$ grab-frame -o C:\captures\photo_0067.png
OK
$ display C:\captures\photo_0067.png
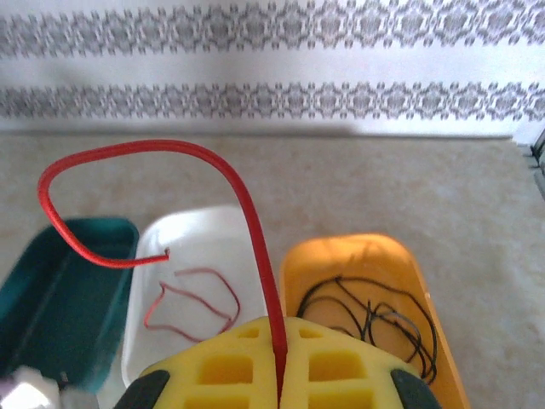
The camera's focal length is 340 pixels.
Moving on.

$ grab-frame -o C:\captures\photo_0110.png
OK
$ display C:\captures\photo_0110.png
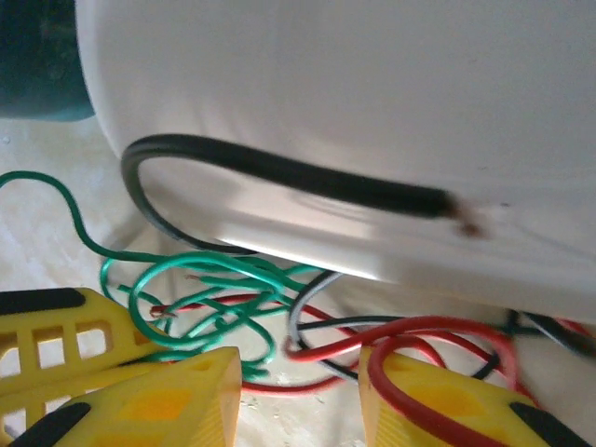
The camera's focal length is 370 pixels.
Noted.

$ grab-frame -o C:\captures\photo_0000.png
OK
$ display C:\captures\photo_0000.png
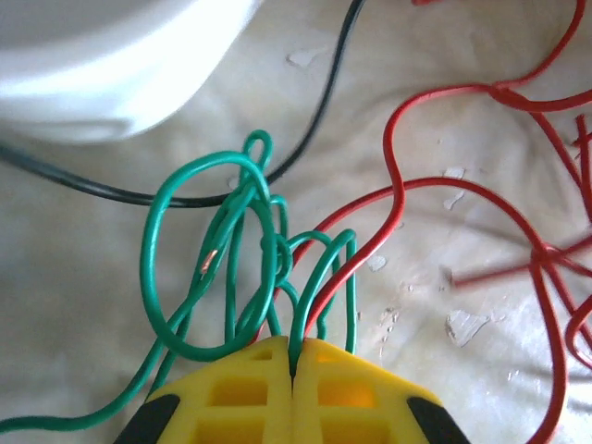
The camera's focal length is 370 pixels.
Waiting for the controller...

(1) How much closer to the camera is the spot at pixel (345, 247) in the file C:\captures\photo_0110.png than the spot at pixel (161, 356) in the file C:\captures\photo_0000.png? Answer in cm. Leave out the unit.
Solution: 4.1
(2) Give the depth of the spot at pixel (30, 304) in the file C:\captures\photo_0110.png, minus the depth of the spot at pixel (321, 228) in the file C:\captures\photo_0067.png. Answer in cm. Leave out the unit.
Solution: -41.8
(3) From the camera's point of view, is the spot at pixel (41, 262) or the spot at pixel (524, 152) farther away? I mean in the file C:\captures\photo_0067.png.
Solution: spot at pixel (524, 152)
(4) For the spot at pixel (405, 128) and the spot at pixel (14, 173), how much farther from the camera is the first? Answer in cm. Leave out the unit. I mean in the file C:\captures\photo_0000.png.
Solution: 3.0
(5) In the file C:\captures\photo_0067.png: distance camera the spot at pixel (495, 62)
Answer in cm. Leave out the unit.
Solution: 51.5
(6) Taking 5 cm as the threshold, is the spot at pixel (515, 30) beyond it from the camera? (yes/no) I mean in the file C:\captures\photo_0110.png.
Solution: yes
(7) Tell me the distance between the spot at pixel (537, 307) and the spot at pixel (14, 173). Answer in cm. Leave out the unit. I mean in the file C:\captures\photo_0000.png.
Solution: 19.0
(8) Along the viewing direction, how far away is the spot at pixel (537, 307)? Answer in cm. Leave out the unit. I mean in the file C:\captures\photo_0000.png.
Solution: 14.2
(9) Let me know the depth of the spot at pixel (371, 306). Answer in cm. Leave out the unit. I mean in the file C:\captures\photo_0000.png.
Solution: 12.8
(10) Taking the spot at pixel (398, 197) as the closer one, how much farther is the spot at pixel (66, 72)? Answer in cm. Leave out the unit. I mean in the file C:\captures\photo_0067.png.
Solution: 9.6
